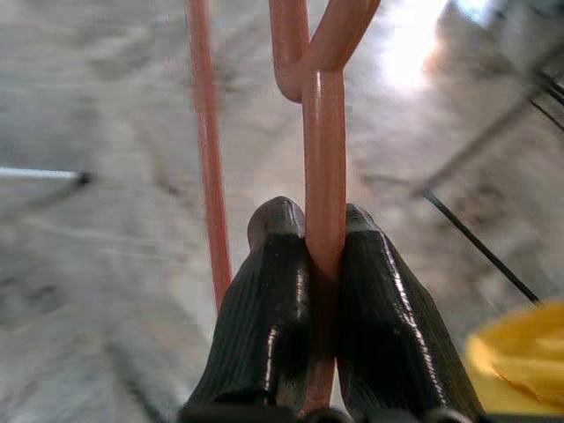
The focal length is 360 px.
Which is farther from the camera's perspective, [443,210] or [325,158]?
[443,210]

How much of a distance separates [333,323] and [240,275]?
0.068 feet

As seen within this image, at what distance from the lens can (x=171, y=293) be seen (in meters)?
0.750

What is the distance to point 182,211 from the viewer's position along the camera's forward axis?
0.805 m

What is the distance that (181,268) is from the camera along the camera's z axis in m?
0.768

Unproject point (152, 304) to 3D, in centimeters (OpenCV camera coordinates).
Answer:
(-26.9, 20.1, 74.0)

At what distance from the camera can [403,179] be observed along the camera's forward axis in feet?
3.248

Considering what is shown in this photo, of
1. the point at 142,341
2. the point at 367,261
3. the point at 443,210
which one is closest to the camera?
the point at 367,261

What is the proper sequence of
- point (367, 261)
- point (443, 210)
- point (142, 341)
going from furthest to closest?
point (443, 210)
point (142, 341)
point (367, 261)

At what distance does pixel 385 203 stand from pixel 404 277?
0.910 meters

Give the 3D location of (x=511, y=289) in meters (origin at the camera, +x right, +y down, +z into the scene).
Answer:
(0.594, 0.214, 0.930)

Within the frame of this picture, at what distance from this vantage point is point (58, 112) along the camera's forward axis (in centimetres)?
81.9

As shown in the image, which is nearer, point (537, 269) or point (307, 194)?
point (307, 194)

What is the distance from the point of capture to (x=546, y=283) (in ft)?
3.197

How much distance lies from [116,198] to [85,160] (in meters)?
0.113

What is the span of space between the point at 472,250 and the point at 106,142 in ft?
3.130

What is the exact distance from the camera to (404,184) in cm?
98.4

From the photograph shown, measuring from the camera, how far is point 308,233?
68 millimetres

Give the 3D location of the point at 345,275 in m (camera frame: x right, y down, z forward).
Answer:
(0.011, 0.013, 0.066)

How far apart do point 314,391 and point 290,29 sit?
0.239 ft

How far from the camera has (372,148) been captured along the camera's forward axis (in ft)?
3.303

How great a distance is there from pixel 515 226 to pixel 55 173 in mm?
1185

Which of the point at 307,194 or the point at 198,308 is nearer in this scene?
the point at 307,194
